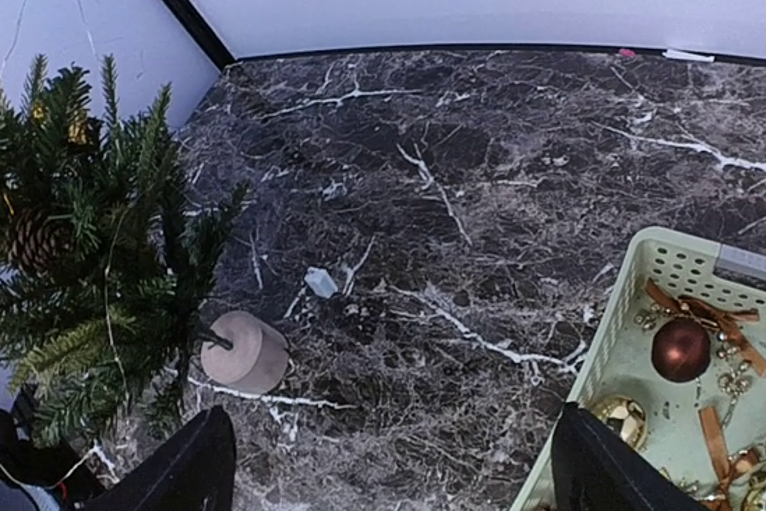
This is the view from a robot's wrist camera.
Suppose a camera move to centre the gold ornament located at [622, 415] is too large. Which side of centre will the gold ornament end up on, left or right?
Left
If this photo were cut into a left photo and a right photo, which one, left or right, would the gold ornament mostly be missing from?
Left
